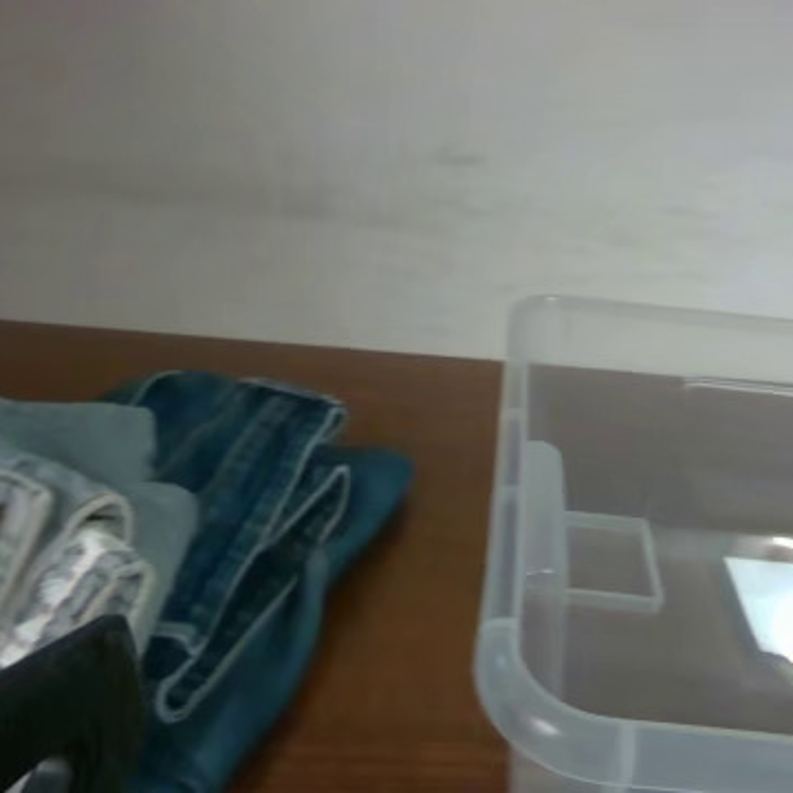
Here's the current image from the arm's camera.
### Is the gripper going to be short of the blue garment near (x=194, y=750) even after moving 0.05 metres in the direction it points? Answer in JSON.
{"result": true}

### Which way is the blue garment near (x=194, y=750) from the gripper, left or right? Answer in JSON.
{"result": "left"}

